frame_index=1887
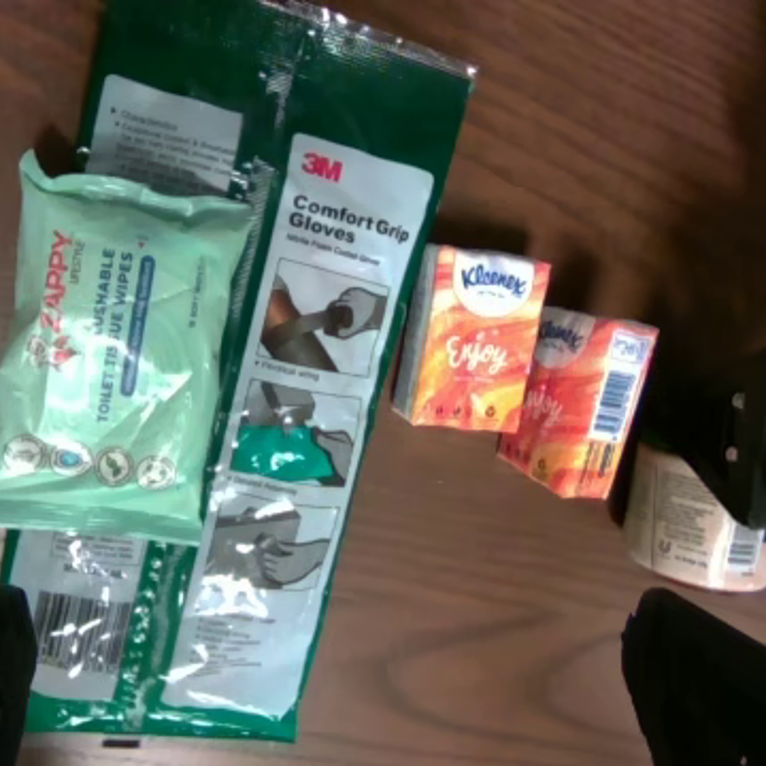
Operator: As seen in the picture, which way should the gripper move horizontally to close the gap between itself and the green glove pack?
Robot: left
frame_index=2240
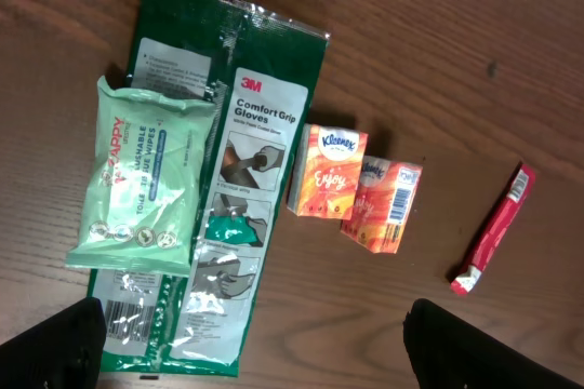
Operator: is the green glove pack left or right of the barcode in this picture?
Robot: right
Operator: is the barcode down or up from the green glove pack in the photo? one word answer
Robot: down
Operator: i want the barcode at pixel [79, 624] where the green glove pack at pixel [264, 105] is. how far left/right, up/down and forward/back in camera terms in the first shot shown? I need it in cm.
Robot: right by 7.6, up by 19.8, back by 2.0
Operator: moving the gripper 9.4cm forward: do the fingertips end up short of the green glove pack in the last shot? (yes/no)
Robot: yes
